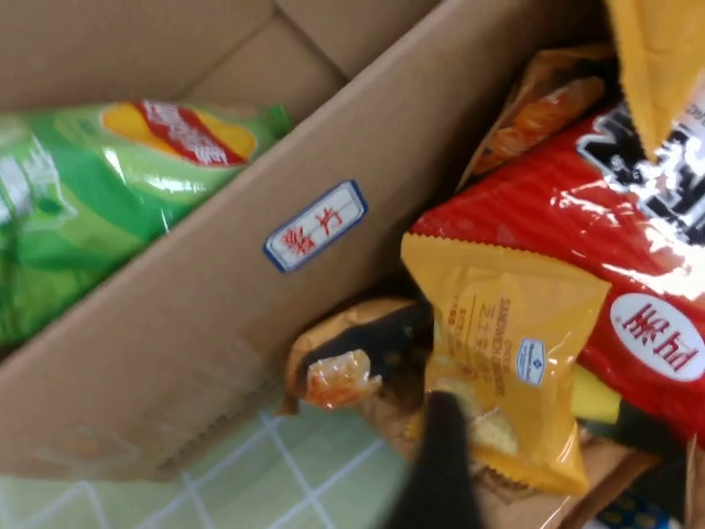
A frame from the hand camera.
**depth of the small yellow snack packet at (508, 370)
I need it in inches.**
8 in

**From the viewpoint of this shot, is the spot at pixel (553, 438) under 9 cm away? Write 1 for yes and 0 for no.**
0

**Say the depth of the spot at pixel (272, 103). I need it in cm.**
39 cm

